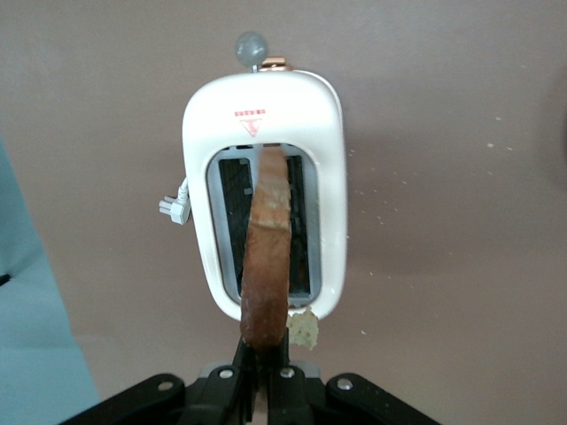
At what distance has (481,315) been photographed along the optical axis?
1.557 ft

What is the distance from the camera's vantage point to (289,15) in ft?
1.200

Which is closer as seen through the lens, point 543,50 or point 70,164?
point 543,50

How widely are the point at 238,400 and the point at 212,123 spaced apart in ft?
0.644

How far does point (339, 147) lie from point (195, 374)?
0.487 m

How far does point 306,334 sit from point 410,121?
0.989ft

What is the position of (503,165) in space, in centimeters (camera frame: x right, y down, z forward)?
(25.4, -6.0, 39.9)

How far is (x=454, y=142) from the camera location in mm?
396

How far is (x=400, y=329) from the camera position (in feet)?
1.634

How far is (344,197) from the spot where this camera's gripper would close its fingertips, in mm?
148

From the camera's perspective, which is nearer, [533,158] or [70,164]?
[533,158]

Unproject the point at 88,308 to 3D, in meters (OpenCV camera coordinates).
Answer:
(-0.318, 0.148, 0.546)

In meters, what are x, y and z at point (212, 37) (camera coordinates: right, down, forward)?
(-0.083, -0.200, 0.381)

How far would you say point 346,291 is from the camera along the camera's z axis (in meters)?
0.485

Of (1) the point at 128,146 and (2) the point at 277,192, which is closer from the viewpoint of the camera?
(2) the point at 277,192

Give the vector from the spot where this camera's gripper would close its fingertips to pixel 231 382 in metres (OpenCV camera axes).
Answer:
(-0.008, -0.008, -0.052)

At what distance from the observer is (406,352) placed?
51.2 cm

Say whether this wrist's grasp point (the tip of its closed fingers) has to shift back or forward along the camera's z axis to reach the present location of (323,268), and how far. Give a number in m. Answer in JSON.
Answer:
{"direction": "forward", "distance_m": 0.126}

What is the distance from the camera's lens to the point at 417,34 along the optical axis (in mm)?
360

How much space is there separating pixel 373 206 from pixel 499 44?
21.6 centimetres

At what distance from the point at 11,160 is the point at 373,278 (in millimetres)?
518

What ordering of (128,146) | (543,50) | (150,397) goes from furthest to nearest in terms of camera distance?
1. (128,146)
2. (543,50)
3. (150,397)

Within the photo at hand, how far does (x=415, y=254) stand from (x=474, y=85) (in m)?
0.213

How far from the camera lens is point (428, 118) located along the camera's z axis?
38.9 cm

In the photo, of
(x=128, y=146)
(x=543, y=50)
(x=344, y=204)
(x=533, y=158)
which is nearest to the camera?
(x=344, y=204)

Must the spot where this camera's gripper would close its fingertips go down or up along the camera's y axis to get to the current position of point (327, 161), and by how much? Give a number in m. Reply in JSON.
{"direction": "up", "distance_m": 0.103}

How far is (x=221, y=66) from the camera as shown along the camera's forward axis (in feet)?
1.283
